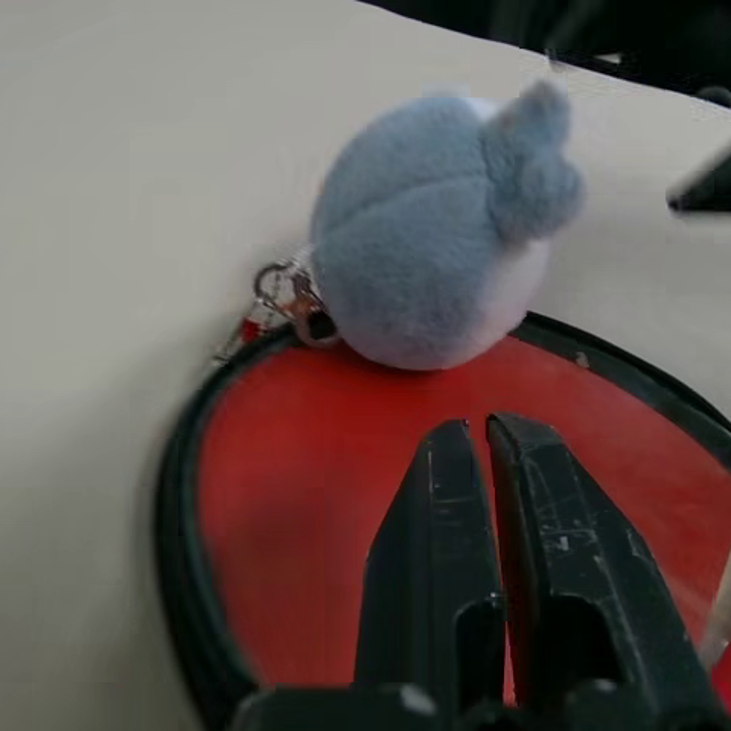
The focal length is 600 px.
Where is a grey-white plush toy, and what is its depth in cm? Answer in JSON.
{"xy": [440, 206], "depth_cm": 15.6}
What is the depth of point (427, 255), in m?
0.159
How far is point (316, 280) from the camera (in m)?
0.175
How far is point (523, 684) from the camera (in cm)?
6.4
